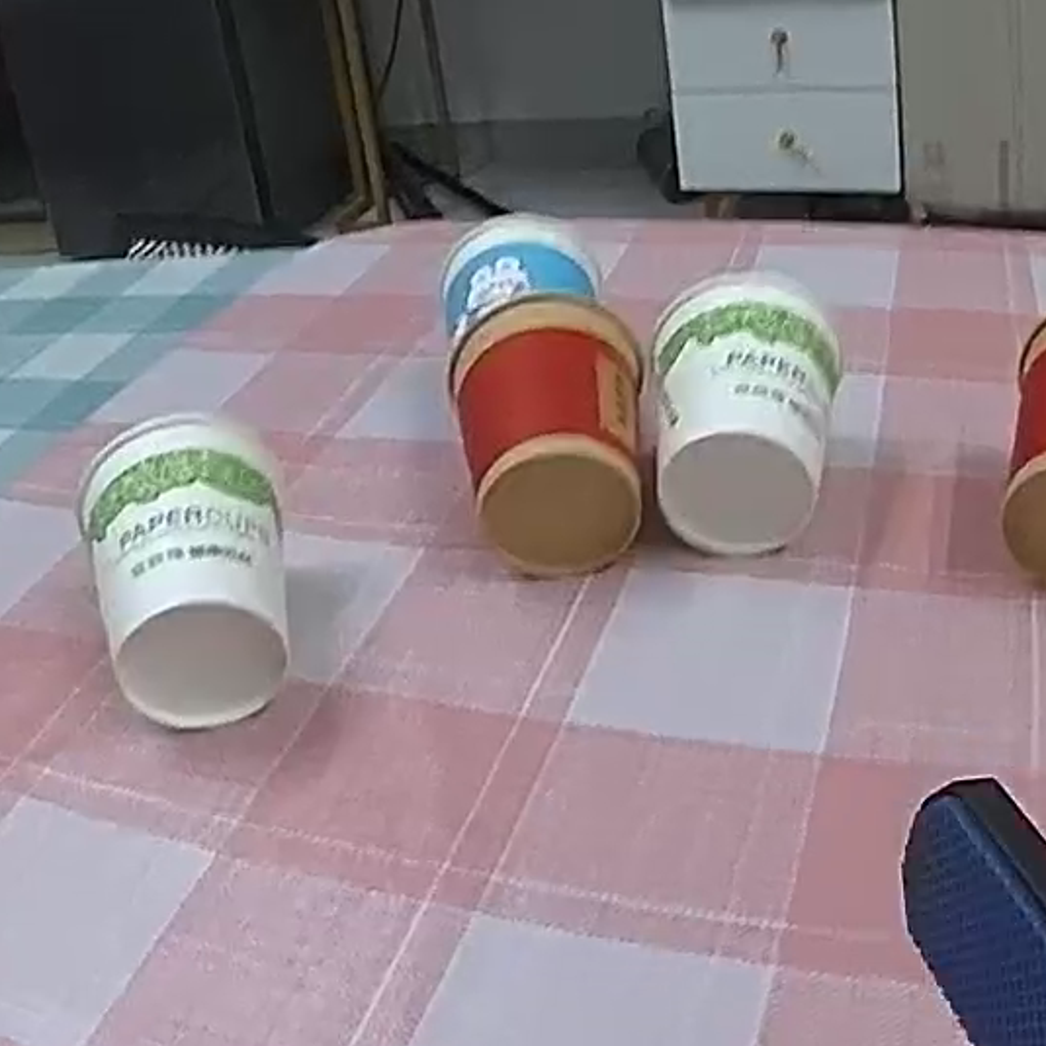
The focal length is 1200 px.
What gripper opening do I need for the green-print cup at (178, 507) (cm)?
Best guess: 5.7 cm.
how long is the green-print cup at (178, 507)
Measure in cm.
About 10.2 cm.
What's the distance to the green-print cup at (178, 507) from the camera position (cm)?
Roughly 36.4 cm from the viewpoint.
